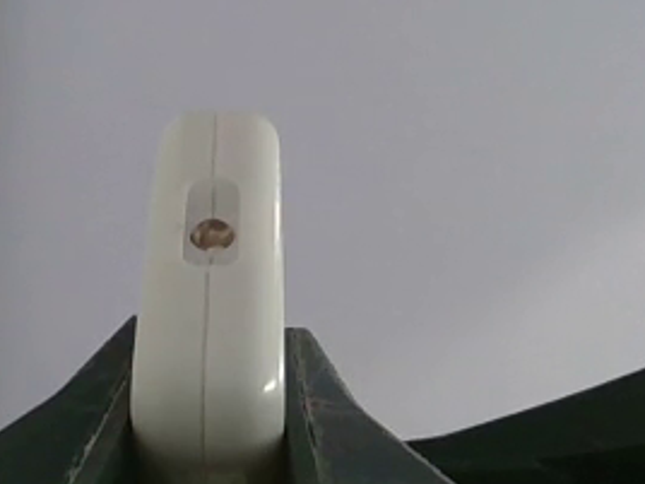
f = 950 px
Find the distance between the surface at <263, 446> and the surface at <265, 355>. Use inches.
Roughly 0.4 in in a straight line.
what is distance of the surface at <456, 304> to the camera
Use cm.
Depth: 91.9 cm.
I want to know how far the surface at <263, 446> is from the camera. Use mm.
The depth is 101 mm.
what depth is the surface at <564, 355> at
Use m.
I'd say 0.932 m.
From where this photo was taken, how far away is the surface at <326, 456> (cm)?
That's 9.3 cm.
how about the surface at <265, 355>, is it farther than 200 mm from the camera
Nope
